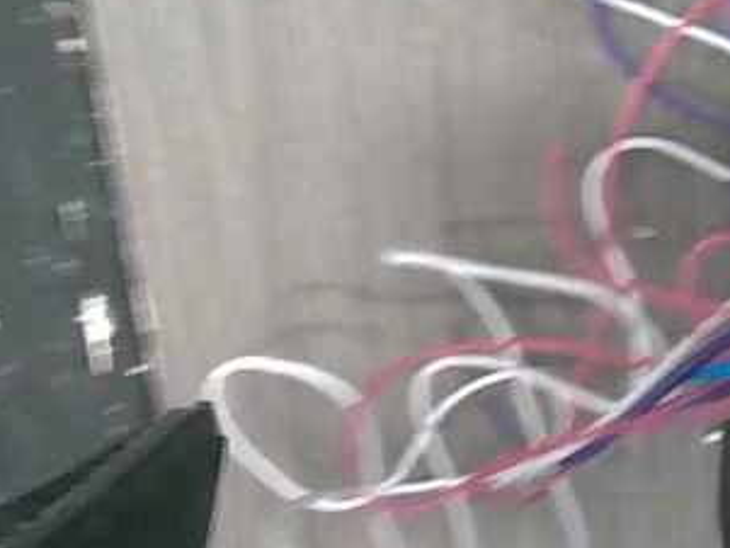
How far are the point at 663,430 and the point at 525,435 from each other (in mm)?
28

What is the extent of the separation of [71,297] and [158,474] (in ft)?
0.389

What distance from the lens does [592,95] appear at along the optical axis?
19.2cm

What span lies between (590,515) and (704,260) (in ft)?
0.198

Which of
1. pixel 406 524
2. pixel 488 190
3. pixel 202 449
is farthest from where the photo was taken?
pixel 406 524

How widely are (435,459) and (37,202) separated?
0.100m

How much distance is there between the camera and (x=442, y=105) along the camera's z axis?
0.201 metres

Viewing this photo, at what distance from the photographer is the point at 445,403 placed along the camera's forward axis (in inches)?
8.59

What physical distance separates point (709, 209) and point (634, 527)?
70mm

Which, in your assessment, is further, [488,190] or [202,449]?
[488,190]

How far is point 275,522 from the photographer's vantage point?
0.238 m

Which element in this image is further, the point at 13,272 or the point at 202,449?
the point at 13,272

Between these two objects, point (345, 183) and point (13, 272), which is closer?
point (345, 183)

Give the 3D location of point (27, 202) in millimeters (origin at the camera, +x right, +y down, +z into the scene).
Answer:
(-70, -15, 232)

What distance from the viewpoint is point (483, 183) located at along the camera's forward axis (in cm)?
20.2

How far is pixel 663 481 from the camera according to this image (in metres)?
0.209

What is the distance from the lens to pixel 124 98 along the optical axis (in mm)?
219

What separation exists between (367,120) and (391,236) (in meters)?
0.023

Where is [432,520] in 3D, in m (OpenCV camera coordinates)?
(0.015, 0.054, 0.227)

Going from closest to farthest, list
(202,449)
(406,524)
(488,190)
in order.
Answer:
(202,449) < (488,190) < (406,524)

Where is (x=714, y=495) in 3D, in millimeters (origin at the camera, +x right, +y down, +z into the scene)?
(72, 46, 207)

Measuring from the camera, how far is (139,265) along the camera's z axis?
0.751 feet

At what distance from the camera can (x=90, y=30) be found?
21.7 cm
